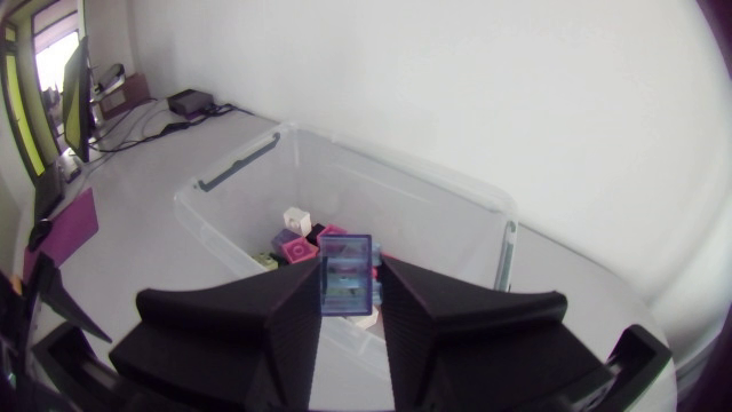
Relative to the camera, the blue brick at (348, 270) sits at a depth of 10.1cm.
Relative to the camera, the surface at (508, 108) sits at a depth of 36.4cm.
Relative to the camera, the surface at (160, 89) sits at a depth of 124.5cm.
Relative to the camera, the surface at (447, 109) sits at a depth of 43.3cm.
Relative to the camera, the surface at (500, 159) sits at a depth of 42.1cm.
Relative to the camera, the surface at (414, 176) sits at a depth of 26.2cm.
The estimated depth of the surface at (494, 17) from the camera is 29.4cm.
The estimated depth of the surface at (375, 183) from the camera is 29.3cm.
